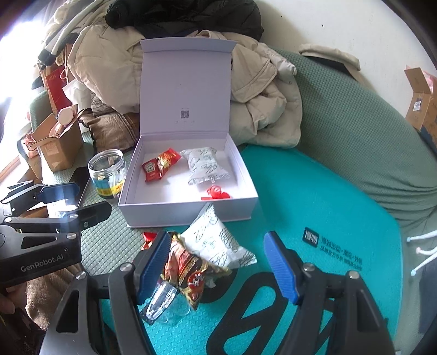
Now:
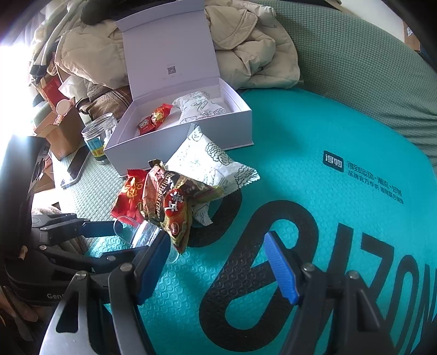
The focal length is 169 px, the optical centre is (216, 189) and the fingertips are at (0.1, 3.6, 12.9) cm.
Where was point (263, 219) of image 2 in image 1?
[252, 285]
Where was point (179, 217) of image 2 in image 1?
[199, 289]
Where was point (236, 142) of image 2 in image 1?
[237, 216]
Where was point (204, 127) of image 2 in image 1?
[217, 206]
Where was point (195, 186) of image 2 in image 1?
[213, 269]
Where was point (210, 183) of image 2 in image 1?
[221, 265]
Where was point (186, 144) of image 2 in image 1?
[202, 224]
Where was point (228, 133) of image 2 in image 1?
[233, 211]
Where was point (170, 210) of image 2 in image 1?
[193, 285]
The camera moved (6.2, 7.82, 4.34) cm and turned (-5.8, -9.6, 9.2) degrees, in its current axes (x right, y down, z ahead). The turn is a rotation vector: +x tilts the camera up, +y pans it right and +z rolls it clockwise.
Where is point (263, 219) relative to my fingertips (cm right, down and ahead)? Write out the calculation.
Same point in image 1: (252, 285)
Lens distortion: too large to triangulate
Depth ≈ 17.9 cm
Right of the camera ≈ 5.1 cm
Down from the camera ≈ 3.4 cm
From the fingertips = (right, down, depth) - fingertips = (5.1, 3.4, 17.9) - (0.1, 3.6, 12.9) = (5.0, -0.2, 5.0) cm
Between the fingers? no
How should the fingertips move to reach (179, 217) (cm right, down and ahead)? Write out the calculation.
Same point in image 1: (199, 289)
Lens distortion: large, but it has little effect on this depth
With the camera's turn undone = (199, 289) rotated by (5.8, 9.6, -9.2) degrees = (242, 267)
Parallax in x = 242 - 179 = 63 px
Pixels from centre = 242 - 216 = 26 px
Depth = (focal length * move right - pixels from centre * move ahead) / parallax = (169 * 6.2 - 26 * 4.34) / 63 = (1047.8 - 112.84) / 63 = 934.96 / 63 = 14.8 cm
Right of the camera = (x - centre x) * depth / focal length = (179 - 216) * 14.8 / 169 = -3.2 cm
Down from the camera = (y - centre y) * depth / focal length = (217 - 189) * 14.8 / 169 = 2.5 cm
From the fingertips = (right, down, depth) - fingertips = (-3.2, 2.5, 14.8) - (0.1, 3.6, 12.9) = (-3.3, -1.1, 1.9) cm
Between the fingers? no
